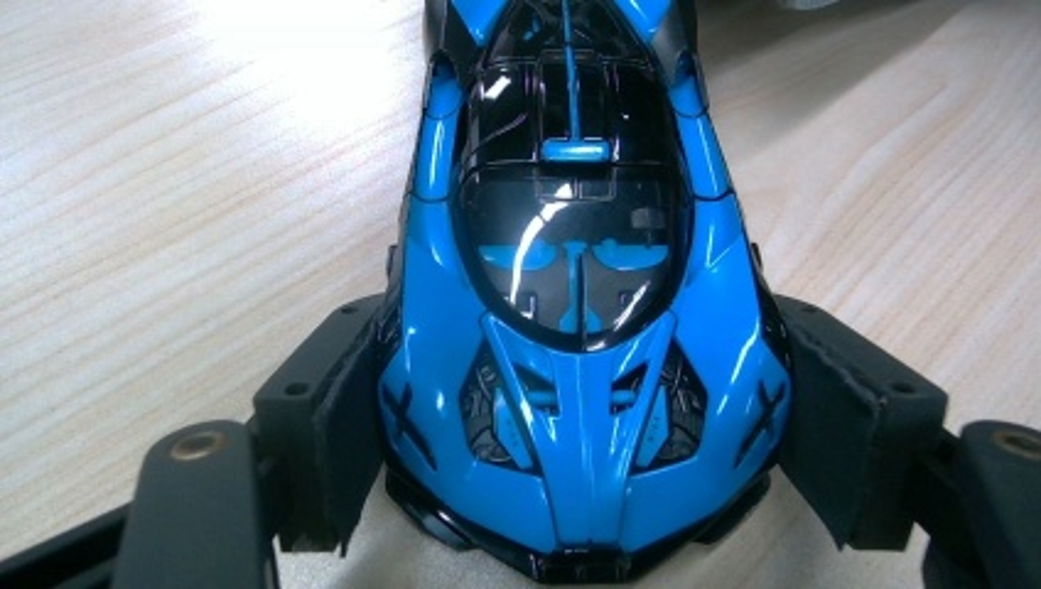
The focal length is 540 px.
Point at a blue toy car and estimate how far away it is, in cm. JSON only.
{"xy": [588, 381], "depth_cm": 7.5}
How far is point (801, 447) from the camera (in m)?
0.078
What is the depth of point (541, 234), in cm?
8.3
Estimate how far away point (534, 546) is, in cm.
7.0
